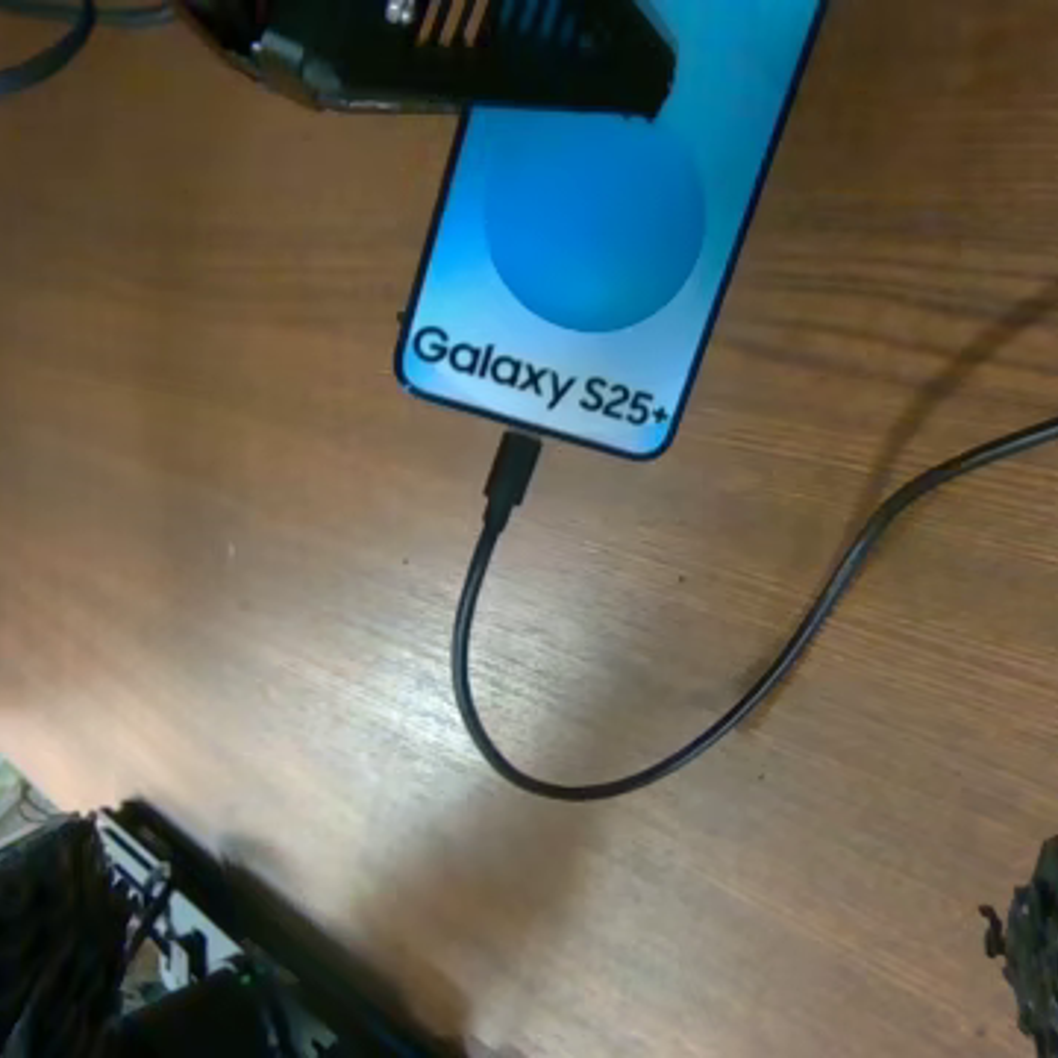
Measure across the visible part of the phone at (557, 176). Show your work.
Physical size ≈ 7.2 cm
Opposite edges: (456, 141), (742, 240)
Size in pixels = √((742 - 456)² + (240 - 141)²) = 303 px
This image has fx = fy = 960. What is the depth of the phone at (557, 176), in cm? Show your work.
Distance from the camera = focal length × physical size / size in pixels = 960 × 7.2 / 303 = 22.8 cm
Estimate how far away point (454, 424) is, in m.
0.380
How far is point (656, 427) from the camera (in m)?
0.240
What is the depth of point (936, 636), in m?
0.264
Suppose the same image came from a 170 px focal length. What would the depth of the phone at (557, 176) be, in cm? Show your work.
Distance from the camera = focal length × physical size / size in pixels = 170 × 7.2 / 303 = 4.0 cm
